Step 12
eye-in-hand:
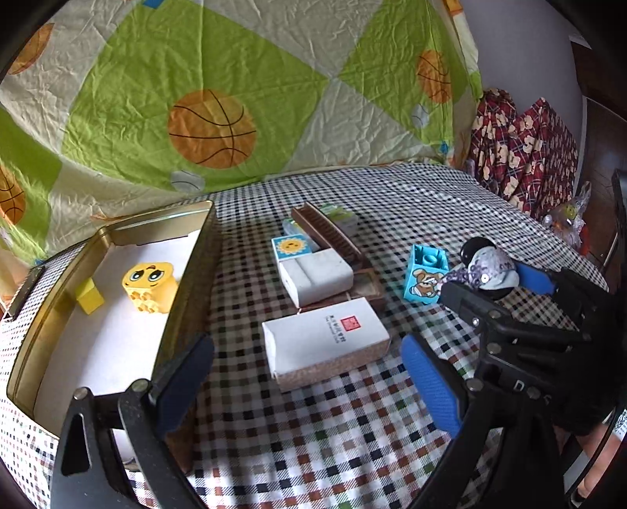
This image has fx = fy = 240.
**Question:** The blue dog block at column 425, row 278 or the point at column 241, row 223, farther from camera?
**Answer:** the point at column 241, row 223

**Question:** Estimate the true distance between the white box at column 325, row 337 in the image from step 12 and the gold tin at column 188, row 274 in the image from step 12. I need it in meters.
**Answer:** around 0.111 metres

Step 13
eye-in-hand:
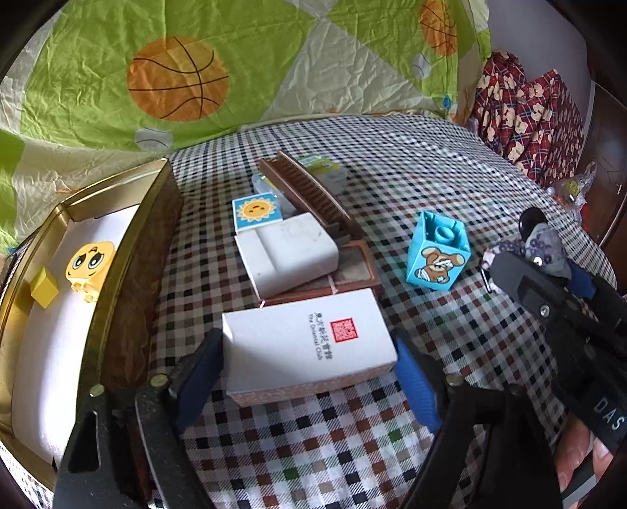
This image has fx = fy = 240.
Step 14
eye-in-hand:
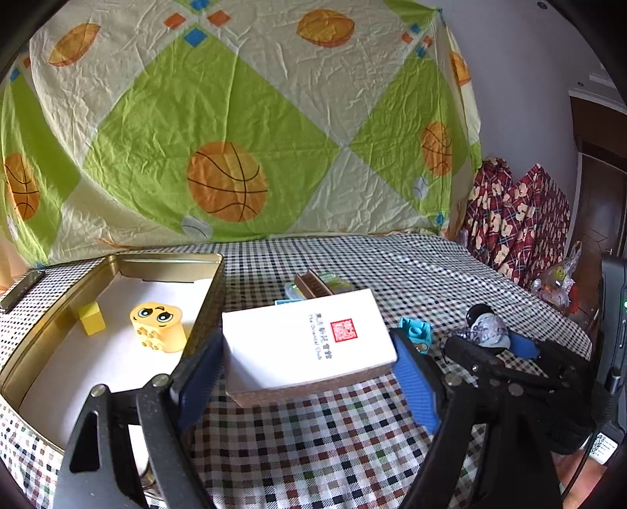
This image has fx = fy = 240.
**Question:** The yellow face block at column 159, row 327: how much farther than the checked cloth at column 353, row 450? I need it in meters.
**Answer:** around 0.052 metres

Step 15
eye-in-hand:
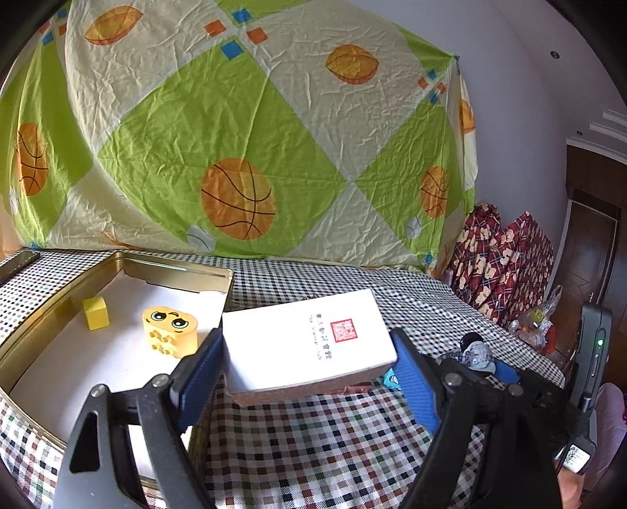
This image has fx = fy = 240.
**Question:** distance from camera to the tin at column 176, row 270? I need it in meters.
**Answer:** around 0.311 metres

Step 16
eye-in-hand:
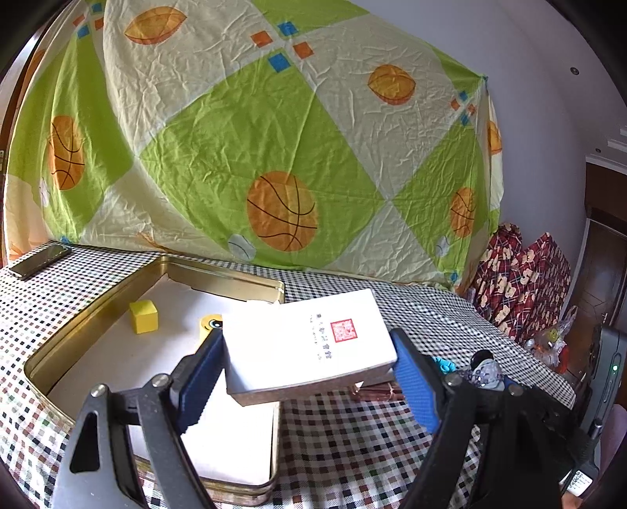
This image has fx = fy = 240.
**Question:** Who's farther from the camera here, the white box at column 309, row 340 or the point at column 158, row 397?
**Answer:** the white box at column 309, row 340

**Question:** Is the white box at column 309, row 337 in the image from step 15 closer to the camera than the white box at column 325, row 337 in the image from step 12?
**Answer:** yes

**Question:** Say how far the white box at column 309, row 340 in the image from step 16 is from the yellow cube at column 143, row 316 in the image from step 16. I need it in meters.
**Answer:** around 0.208 metres

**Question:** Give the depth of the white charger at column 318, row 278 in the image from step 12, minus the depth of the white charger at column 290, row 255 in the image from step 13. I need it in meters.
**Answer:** 0.052 metres

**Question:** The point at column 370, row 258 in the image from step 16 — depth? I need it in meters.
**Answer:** around 0.569 metres

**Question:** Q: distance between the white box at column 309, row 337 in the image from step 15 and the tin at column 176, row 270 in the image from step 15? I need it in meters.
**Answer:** around 0.283 metres

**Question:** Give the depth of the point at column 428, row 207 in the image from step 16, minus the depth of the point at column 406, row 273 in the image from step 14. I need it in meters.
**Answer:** 0.156 metres

